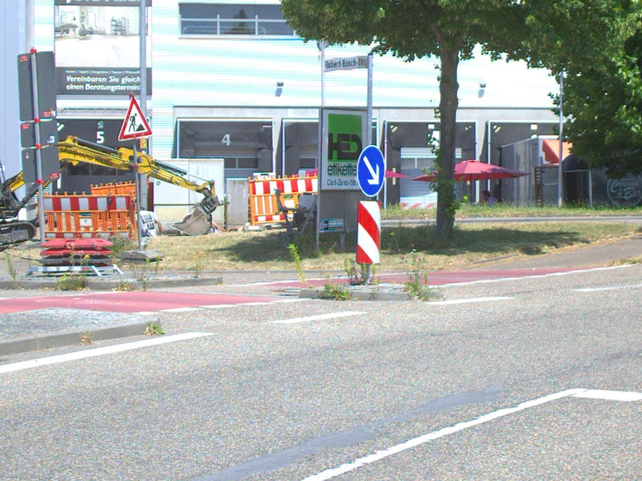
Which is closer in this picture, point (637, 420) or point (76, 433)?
point (76, 433)

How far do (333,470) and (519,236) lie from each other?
25474 millimetres

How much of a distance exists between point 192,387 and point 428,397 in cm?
169

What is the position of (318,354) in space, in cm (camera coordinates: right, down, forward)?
(-2, 94, 1579)

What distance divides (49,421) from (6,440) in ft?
2.67

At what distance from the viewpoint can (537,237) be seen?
114 ft

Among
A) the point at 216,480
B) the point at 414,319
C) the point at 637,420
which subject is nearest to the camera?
the point at 216,480

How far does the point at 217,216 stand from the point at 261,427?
27.2 meters

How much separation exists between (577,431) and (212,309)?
8755 millimetres

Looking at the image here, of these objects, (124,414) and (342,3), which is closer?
(124,414)

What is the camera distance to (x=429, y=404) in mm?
12832

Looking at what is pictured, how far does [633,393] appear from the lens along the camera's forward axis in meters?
13.7

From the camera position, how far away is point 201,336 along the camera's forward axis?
16943mm

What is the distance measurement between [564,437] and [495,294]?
37.5 feet

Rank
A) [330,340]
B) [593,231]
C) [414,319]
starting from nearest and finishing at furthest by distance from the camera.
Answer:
[330,340] < [414,319] < [593,231]

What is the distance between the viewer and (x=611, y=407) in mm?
13013

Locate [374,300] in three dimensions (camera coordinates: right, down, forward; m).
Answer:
(0.60, 0.68, 21.66)

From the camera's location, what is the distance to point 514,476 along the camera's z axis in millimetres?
10049

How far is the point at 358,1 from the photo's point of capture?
1213 inches

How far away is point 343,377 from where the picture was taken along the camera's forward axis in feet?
47.3

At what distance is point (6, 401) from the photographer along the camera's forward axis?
499 inches

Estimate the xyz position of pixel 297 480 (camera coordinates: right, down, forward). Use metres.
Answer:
(-0.12, 1.22, 9.77)
